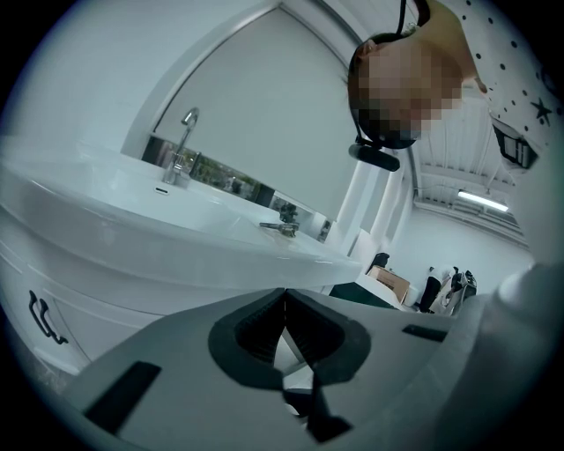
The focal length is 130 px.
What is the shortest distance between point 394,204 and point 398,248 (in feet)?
6.241

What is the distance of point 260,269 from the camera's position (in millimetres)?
148

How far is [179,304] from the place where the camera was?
0.430ft

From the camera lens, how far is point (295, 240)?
1.327ft

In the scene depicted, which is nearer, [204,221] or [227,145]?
[204,221]

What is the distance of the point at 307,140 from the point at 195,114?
764 millimetres

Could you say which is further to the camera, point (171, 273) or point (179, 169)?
point (179, 169)

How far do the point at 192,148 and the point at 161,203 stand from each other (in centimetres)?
38.6

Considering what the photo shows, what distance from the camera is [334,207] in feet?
3.957

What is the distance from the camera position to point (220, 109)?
537 mm

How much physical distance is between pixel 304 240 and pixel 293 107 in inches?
34.56

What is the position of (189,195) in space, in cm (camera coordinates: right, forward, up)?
(-31.4, 39.4, 9.1)

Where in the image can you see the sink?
[132,221]

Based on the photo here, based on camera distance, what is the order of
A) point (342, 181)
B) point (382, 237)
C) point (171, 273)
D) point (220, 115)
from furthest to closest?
1. point (382, 237)
2. point (342, 181)
3. point (220, 115)
4. point (171, 273)

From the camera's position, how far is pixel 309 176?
95.5 cm

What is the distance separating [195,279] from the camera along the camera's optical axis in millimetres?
107

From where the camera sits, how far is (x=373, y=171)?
114.5 cm

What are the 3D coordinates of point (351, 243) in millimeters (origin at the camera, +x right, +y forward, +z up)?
(704, 1268, -214)
